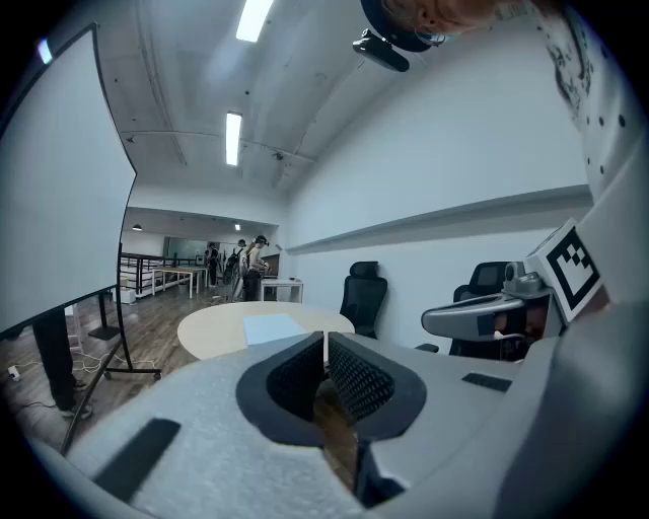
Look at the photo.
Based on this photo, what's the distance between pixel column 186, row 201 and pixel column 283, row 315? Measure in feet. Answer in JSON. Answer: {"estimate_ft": 13.2}
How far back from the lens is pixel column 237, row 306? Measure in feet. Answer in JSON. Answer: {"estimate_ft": 3.5}
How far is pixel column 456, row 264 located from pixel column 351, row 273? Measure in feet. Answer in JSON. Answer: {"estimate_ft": 3.2}
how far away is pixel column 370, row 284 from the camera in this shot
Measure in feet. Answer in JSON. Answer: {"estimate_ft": 4.5}
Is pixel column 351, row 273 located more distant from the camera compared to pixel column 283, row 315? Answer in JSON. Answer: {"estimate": true}
